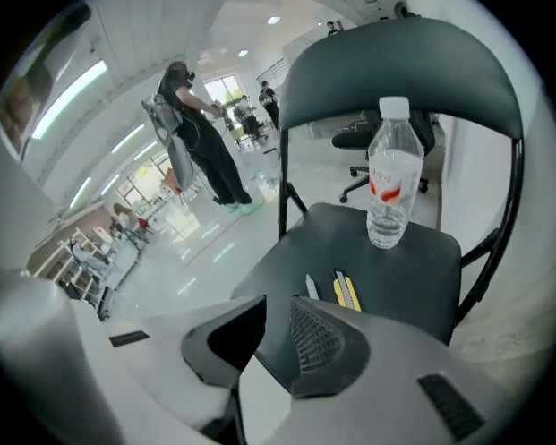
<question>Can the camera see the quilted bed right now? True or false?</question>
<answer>false</answer>
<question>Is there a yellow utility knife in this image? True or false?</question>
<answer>true</answer>
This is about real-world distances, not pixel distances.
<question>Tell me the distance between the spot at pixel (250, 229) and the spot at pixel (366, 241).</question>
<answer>The estimated distance from the spot at pixel (366, 241) to the spot at pixel (250, 229) is 108.8 cm.</answer>
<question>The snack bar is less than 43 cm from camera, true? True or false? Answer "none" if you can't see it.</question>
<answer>none</answer>
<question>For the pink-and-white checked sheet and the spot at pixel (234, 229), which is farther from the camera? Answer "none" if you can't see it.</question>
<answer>none</answer>
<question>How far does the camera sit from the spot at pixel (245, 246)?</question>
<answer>The depth of the spot at pixel (245, 246) is 109.5 cm.</answer>
